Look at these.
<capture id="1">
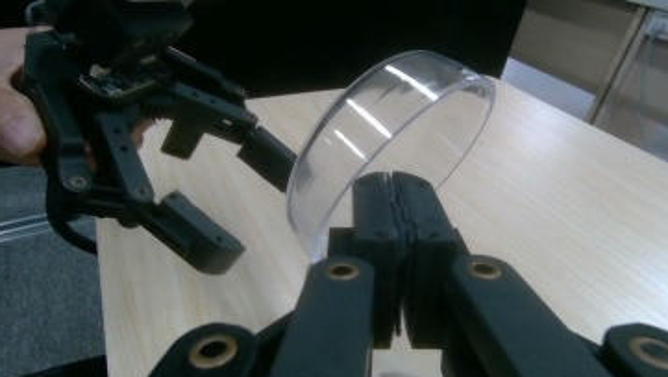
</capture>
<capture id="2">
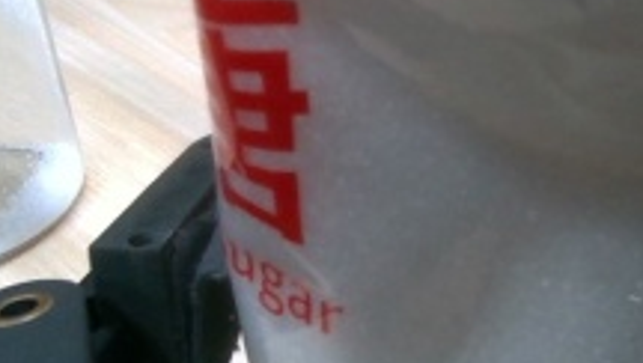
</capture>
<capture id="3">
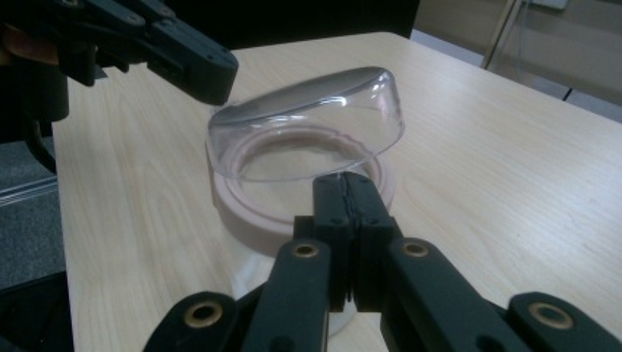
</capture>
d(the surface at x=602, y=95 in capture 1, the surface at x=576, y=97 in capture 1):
12.2 cm.
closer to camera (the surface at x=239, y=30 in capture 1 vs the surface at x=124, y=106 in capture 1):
The surface at x=124, y=106 in capture 1.
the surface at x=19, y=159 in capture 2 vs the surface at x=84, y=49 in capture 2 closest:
The surface at x=19, y=159 in capture 2.
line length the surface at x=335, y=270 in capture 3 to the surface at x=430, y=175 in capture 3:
24.6 cm.
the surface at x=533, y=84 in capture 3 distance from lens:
145.2 cm.
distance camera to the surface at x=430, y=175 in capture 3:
29.5 cm.
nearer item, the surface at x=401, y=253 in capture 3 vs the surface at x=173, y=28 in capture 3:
The surface at x=401, y=253 in capture 3.
